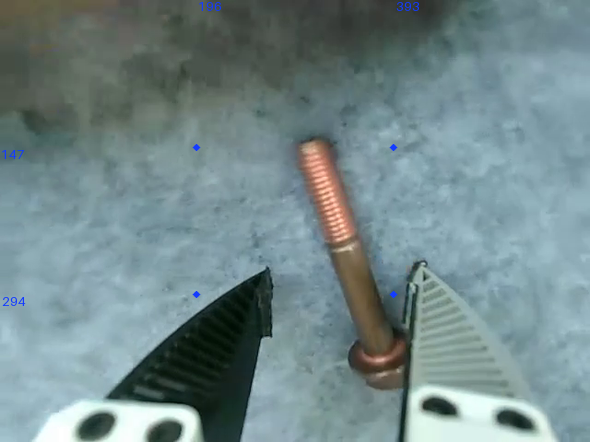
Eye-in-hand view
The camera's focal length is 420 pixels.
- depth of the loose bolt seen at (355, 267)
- 12.1 cm
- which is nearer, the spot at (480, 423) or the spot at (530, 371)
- the spot at (480, 423)
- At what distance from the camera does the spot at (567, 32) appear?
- 10.4 cm
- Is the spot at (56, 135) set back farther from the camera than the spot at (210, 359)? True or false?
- true
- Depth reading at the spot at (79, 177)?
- 11.8 cm
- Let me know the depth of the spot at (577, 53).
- 10.6 cm
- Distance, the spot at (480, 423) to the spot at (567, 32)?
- 9.5 cm
